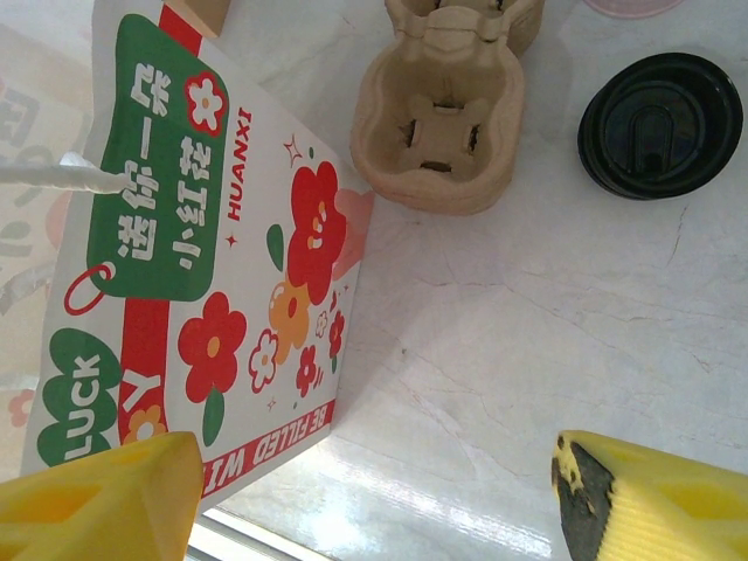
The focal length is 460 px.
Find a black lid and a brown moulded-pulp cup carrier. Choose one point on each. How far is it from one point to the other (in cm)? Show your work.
Black lid: pixel (660, 129), depth ~ 30.8 cm
Brown moulded-pulp cup carrier: pixel (437, 123), depth ~ 33.2 cm
Difference in the image plane ~ 14.8 cm
Depth difference = 33.2 - 30.8 = 2.4 cm
Total distance = sqrt(difference in the image plane**2 + depth difference**2) = sqrt(14.8**2 + 2.4**2) = 15.0 cm
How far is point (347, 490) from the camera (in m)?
0.370
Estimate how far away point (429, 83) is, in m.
0.320
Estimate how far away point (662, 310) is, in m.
0.321
